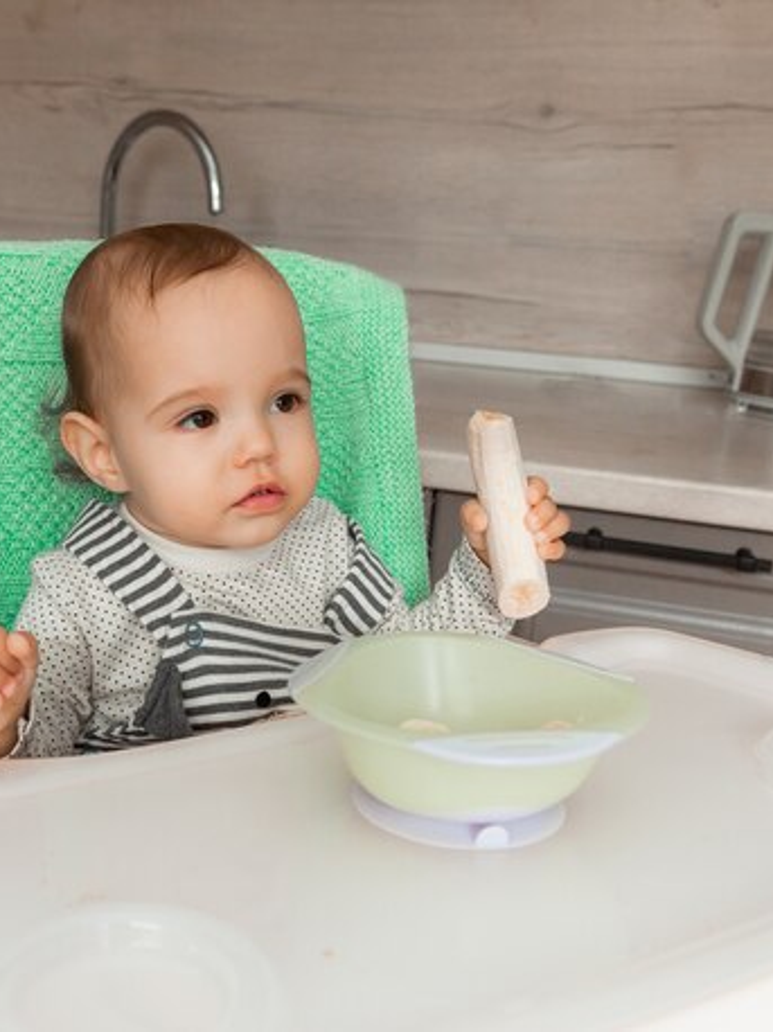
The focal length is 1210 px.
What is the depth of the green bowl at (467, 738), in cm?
56.8
